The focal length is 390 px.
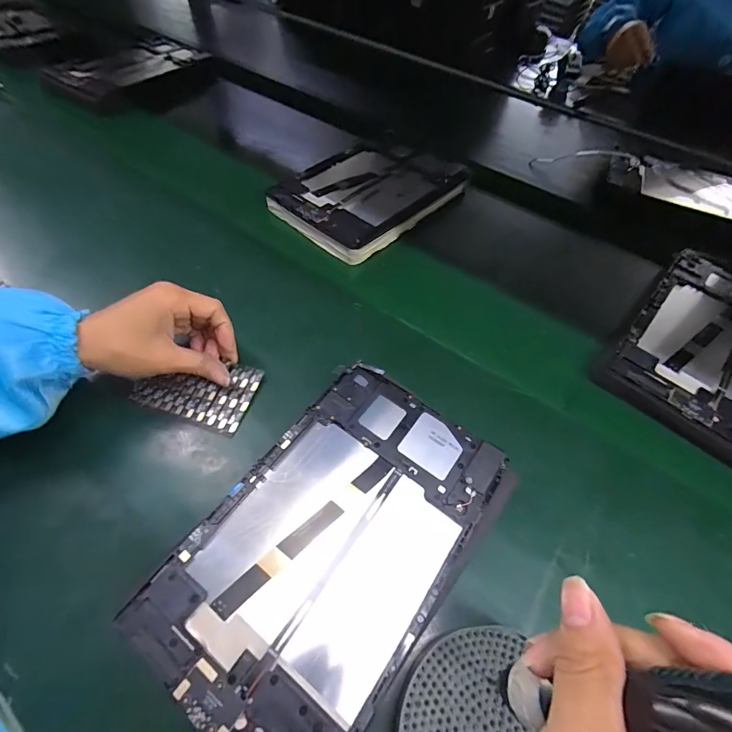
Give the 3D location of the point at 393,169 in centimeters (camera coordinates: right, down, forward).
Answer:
(3.7, -26.5, 53.2)

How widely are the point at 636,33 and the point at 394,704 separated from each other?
1176 mm

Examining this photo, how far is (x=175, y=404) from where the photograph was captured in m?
0.335

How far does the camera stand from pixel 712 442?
336 millimetres

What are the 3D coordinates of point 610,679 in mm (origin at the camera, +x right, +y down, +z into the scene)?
(86, 110, 138)

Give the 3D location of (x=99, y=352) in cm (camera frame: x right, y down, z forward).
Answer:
(-19.4, -1.0, 28.8)

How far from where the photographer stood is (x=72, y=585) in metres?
0.263

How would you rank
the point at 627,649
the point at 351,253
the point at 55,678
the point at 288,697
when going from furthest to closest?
1. the point at 351,253
2. the point at 55,678
3. the point at 288,697
4. the point at 627,649

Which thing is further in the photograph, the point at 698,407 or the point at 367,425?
the point at 698,407

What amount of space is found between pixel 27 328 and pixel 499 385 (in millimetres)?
375

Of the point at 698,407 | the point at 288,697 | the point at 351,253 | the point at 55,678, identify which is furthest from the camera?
the point at 351,253

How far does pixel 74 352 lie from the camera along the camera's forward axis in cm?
27.9

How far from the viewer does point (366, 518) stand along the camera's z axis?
27.2 cm

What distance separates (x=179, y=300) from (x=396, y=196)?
1.052ft

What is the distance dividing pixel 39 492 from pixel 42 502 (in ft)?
0.033

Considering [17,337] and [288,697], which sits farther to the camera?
[17,337]

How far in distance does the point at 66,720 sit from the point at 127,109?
0.743m

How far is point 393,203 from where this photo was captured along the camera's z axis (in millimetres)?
492

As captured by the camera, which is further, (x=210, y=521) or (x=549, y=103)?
(x=549, y=103)

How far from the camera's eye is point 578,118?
2.515ft

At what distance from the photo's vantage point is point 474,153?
93.4 cm

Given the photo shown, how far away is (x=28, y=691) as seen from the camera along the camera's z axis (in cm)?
23.5

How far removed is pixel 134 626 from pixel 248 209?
1.474ft
